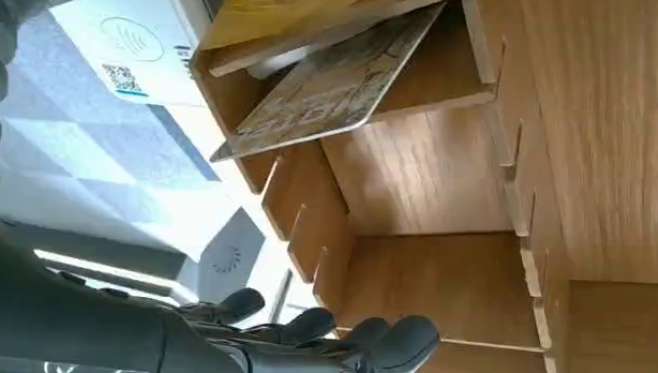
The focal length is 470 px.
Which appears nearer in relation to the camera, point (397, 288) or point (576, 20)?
point (576, 20)

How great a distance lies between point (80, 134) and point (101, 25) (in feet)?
7.10

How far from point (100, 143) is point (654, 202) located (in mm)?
2307

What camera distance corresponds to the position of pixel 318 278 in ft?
0.73

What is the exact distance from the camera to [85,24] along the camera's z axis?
8.87 inches

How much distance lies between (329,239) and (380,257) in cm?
3.0

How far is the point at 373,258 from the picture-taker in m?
0.24

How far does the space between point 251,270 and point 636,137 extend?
1.23m

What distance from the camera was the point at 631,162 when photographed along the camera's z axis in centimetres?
16.8

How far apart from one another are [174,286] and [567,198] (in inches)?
129.11

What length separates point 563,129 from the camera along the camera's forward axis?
0.17 meters

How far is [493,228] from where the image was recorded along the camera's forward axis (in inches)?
8.45

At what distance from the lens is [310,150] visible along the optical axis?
0.22m

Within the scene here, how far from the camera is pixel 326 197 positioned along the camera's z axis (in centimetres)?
23.1

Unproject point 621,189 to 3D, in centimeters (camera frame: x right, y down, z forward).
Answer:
(10.9, 0.1, 17.7)

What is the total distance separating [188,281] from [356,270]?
3258mm

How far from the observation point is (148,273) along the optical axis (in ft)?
10.67

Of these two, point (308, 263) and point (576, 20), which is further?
point (308, 263)

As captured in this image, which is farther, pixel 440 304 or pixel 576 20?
pixel 440 304

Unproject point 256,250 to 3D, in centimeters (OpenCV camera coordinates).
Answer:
(-21.4, 18.9, 135.5)

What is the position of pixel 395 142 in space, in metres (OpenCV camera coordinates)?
(0.029, -0.019, 0.203)
